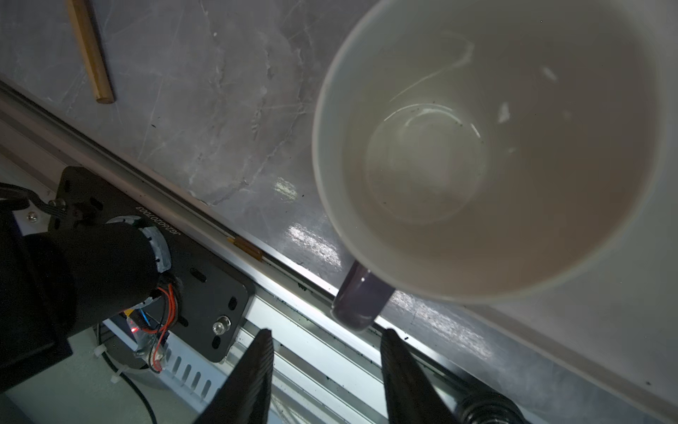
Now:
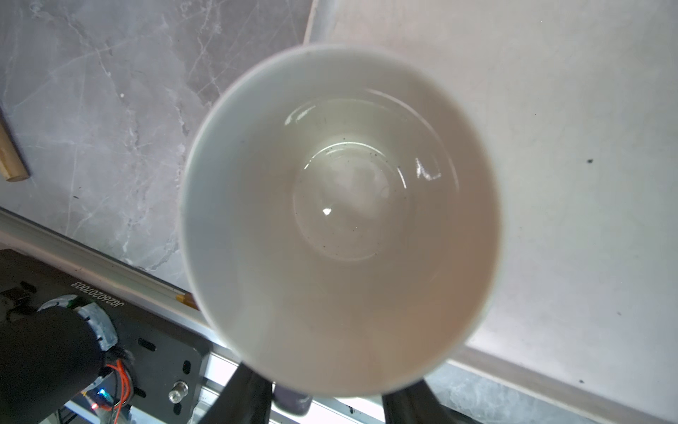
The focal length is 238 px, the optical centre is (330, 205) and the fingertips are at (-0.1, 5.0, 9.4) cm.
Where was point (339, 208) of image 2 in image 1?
[408, 168]
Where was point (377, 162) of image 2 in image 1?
[460, 133]
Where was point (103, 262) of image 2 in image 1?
[163, 195]
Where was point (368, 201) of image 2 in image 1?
[439, 170]
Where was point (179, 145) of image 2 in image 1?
[261, 88]
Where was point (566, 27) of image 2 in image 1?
out of view
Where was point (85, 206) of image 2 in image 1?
[160, 136]
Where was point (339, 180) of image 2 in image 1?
[416, 141]
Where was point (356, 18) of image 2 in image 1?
out of view
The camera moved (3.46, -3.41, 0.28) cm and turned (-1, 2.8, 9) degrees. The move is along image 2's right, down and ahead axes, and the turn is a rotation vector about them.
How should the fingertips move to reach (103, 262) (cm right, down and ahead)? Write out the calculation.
Match in image 1: (163, 195)
Lens distortion: small, but non-square pixels can throw off triangulation
Estimated depth ≈ 18.7 cm
Right of the camera ≈ -17.9 cm
Down from the camera ≈ 4.2 cm
Offset = (right, down, depth) - fingertips = (-17.9, 4.2, 18.7) - (-0.1, 5.0, 9.4) = (-17.8, -0.8, 9.3) cm
Between the fingers? no
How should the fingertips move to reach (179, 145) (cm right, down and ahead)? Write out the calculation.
Match in image 1: (261, 88)
Lens distortion: small, but non-square pixels can throw off triangulation
Estimated depth ≈ 16.4 cm
Right of the camera ≈ -10.4 cm
Down from the camera ≈ -3.8 cm
Offset = (right, down, depth) - fingertips = (-10.4, -3.8, 16.4) - (-0.1, 5.0, 9.4) = (-10.3, -8.8, 7.0) cm
Between the fingers? no
